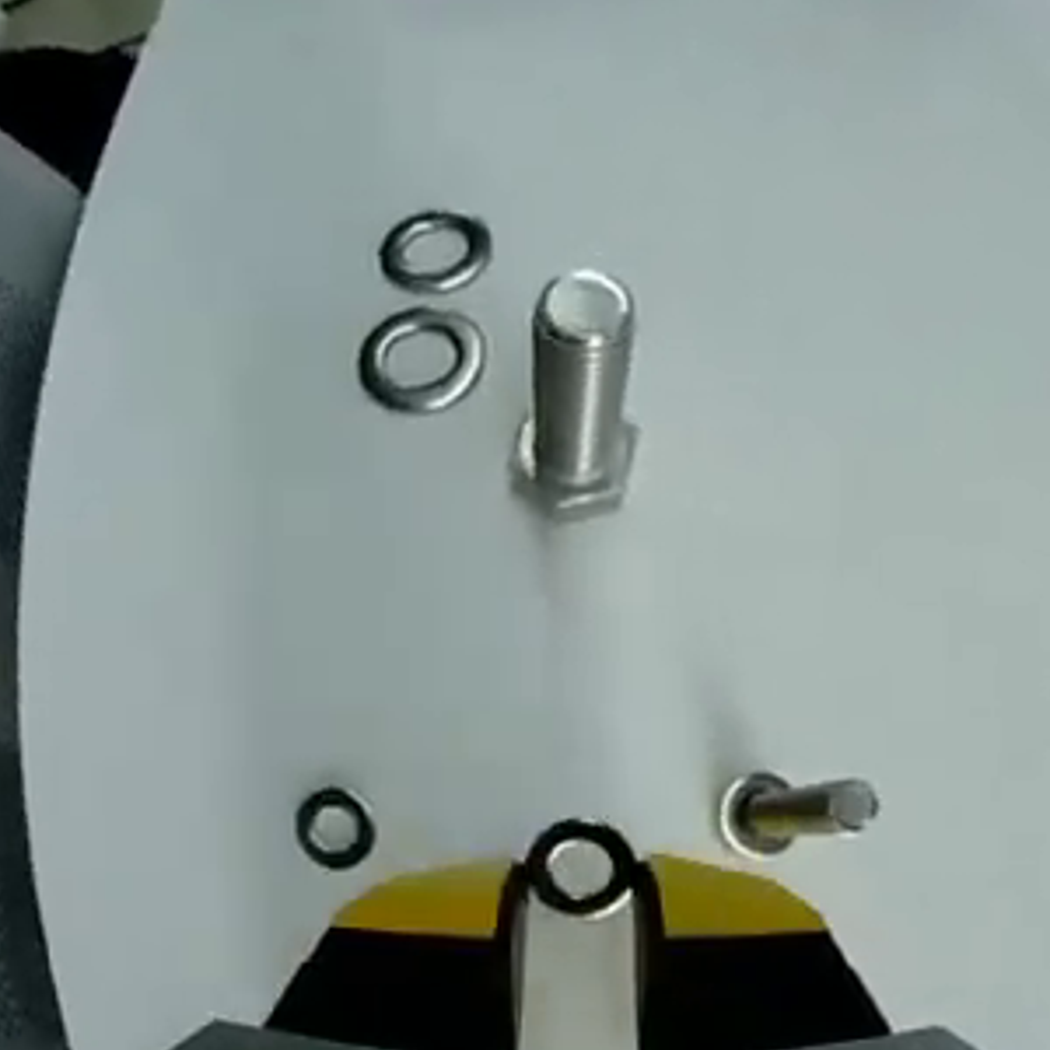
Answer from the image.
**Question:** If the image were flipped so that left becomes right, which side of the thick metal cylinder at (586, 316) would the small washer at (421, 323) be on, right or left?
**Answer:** Right

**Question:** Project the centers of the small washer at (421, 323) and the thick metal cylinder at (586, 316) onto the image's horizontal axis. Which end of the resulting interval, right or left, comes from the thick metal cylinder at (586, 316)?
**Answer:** Right

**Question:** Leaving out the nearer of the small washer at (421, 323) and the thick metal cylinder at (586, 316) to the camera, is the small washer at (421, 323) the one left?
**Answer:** Yes

